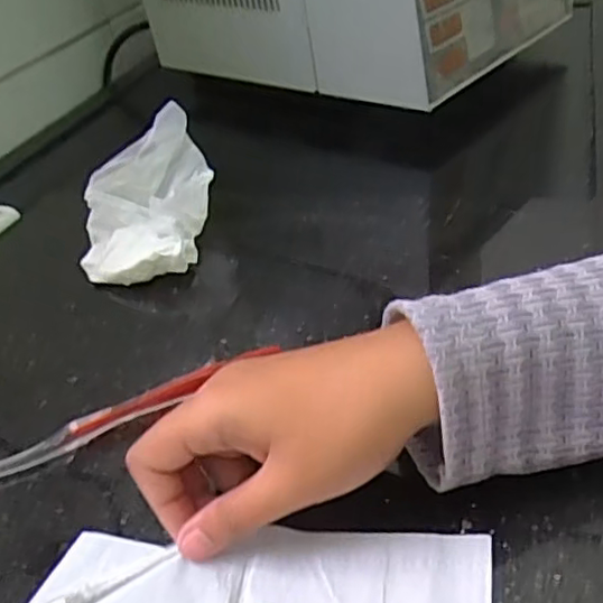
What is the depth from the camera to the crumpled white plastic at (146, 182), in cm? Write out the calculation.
Edge pixels: (171, 101), (169, 274)
True size across the view ~ 11.7 cm
Size in the image = sqrt((171 - 169)**2 + (274 - 101)**2) = 173 px
Focal length ~ 690 px
Distance = focal length * true size / size in the image = 690 * 11.7 / 173 = 46.7 cm
